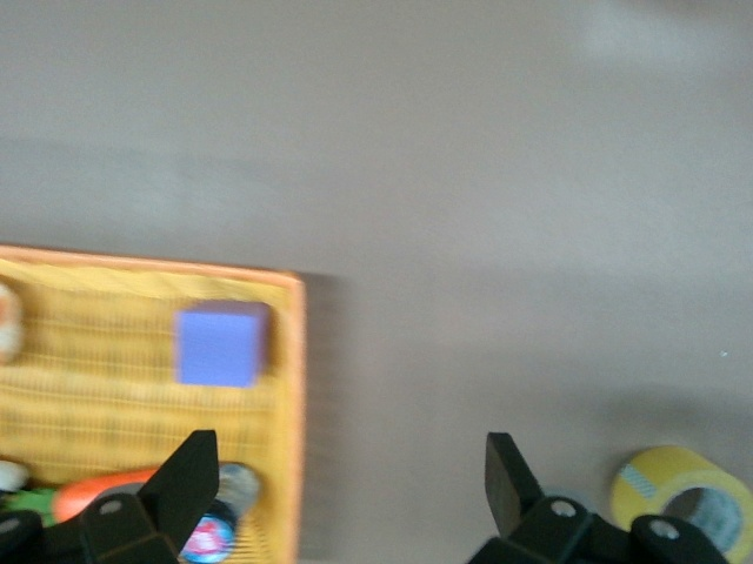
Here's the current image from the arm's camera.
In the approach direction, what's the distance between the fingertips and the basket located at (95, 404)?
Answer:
10.2 inches
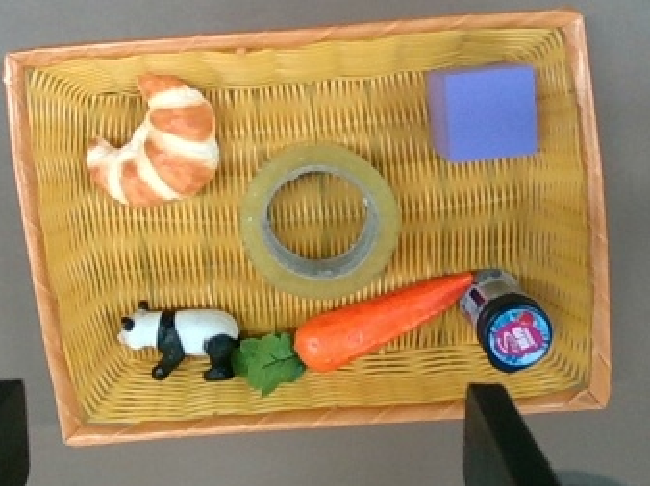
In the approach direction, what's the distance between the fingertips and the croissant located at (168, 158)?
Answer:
14.1 inches
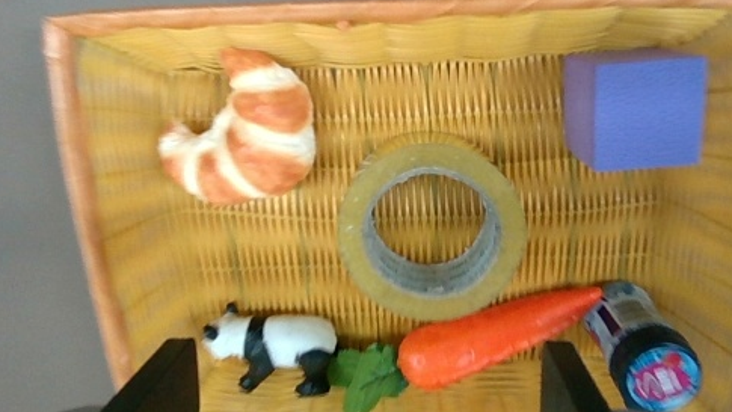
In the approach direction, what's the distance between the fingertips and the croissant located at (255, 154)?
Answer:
6.9 inches
